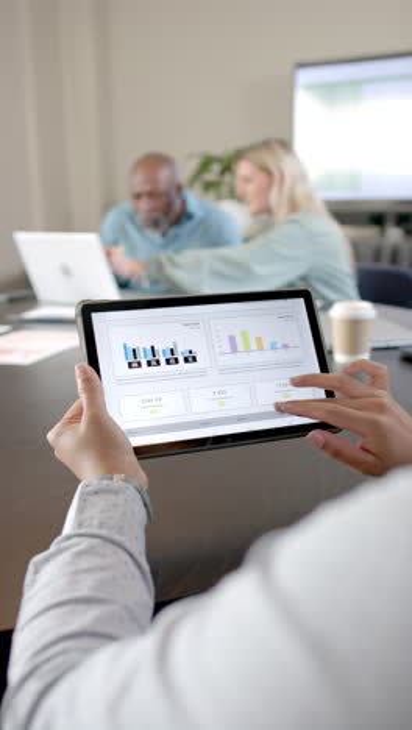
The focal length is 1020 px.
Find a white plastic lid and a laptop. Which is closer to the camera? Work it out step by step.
White plastic lid: at (353, 311), depth ≈ 201.2 cm
Laptop: at (64, 272), depth ≈ 259.1 cm
Compare the depths: 201.2 < 259.1
Answer: white plastic lid
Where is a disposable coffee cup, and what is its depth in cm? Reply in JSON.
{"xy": [351, 329], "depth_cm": 202.8}
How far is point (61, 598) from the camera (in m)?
1.137
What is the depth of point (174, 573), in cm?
137.0
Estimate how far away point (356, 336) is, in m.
2.035
